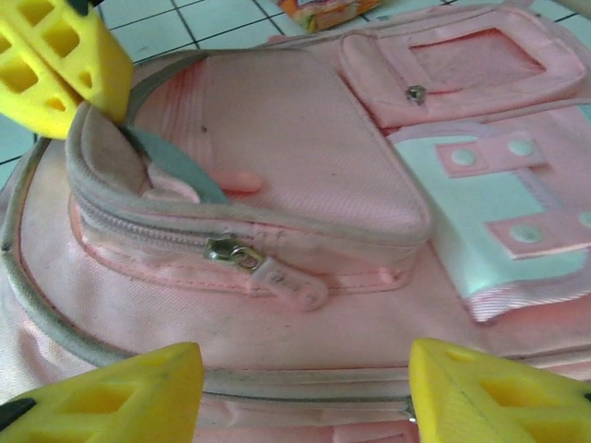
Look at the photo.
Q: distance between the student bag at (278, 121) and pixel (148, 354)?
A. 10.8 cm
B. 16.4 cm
B
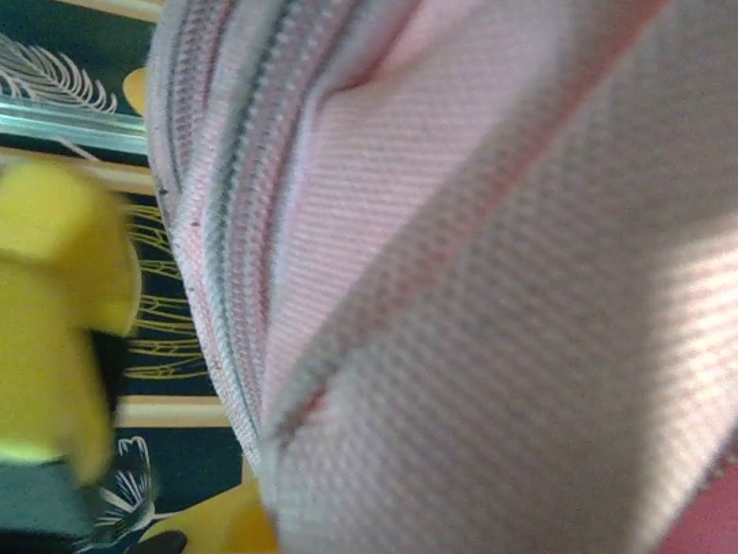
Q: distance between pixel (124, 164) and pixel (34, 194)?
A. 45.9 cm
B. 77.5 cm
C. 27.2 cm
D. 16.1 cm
B
